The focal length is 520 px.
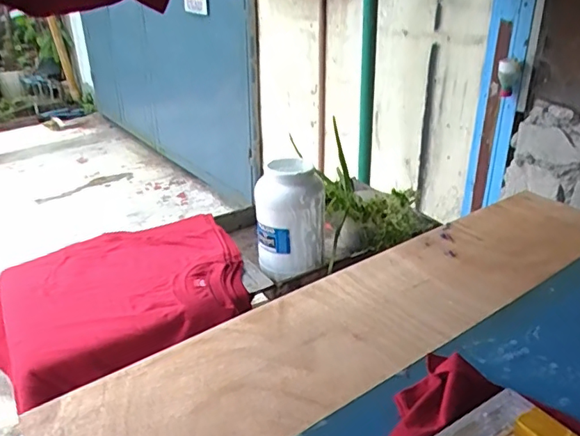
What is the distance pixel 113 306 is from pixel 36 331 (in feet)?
0.460

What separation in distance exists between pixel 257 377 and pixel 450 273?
46.8 cm

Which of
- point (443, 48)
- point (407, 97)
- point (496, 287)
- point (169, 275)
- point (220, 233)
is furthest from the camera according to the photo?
point (407, 97)

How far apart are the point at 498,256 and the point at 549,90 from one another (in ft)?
2.029

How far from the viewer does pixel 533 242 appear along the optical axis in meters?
1.124

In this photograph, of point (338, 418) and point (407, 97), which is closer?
point (338, 418)

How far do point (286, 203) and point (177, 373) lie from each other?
42.4 centimetres

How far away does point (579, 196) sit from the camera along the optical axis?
1.401 metres

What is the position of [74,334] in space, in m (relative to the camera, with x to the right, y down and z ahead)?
(-0.393, 0.213, 0.951)

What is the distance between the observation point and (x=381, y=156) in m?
2.167

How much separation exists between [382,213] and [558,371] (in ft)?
1.851

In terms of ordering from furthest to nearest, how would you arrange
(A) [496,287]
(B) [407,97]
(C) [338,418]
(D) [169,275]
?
(B) [407,97] > (D) [169,275] > (A) [496,287] > (C) [338,418]

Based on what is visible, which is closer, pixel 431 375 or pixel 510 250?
pixel 431 375

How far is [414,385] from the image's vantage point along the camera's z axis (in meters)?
0.755

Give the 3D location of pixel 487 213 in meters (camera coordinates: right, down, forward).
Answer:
(0.477, -0.011, 1.260)

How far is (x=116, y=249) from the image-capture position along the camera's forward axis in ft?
3.996

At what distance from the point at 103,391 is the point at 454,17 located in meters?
1.555

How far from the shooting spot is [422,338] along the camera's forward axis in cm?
86.4

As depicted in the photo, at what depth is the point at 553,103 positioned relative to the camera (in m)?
1.437

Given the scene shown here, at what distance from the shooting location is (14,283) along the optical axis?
43.31 inches

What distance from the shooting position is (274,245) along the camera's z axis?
46.37 inches

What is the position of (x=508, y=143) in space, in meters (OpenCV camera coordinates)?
(0.659, -0.226, 1.573)

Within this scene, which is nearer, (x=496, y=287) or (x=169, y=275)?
(x=496, y=287)
